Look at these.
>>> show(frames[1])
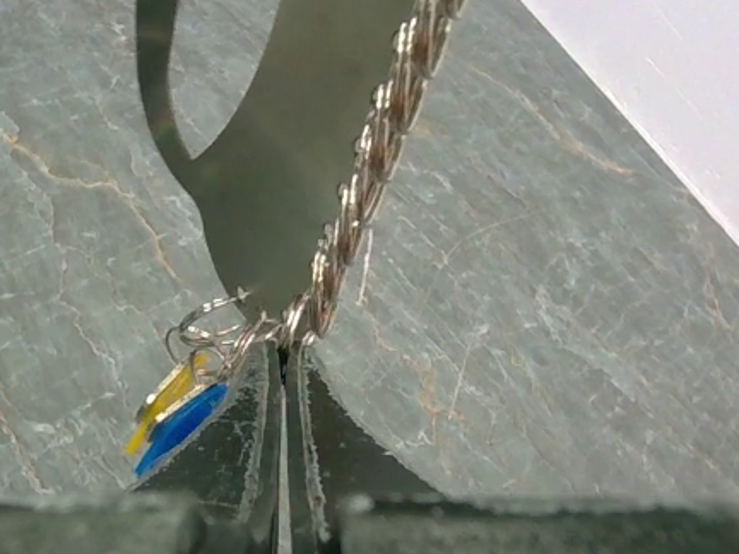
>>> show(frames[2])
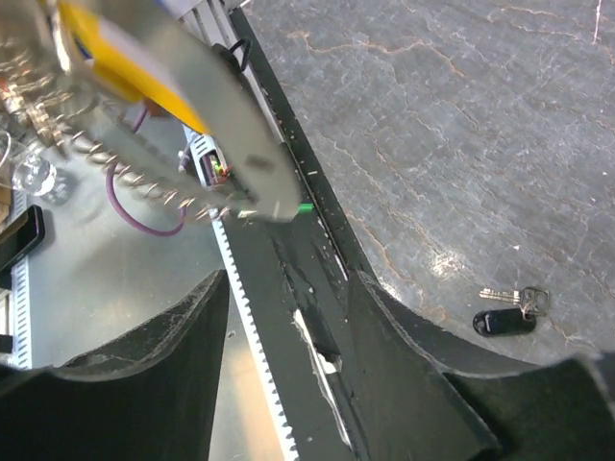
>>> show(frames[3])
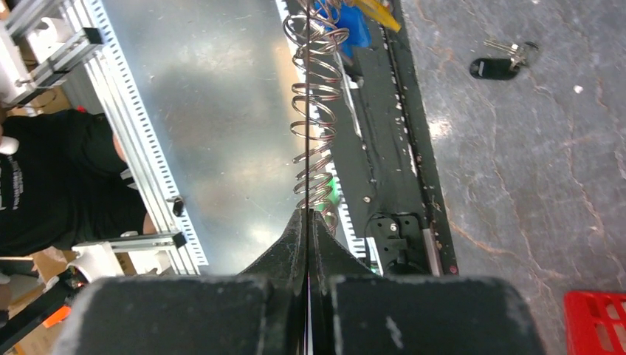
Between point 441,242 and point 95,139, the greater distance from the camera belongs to point 95,139.
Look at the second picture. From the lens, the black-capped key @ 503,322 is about 35 centimetres away.
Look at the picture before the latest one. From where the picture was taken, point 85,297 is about 57 centimetres away.
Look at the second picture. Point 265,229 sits 48 centimetres from the camera.
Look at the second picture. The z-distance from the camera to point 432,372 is 6 centimetres.
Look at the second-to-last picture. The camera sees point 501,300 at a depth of 36 centimetres.
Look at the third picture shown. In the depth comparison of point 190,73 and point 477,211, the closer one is point 477,211.
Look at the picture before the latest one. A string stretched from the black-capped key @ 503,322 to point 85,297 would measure 53 centimetres.
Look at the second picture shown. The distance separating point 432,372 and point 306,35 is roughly 59 centimetres.
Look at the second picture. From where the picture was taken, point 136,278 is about 54 centimetres away.
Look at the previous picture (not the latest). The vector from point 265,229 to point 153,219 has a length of 19 centimetres.
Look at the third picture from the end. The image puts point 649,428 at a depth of 51 centimetres.
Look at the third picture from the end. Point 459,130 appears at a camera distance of 63 centimetres.
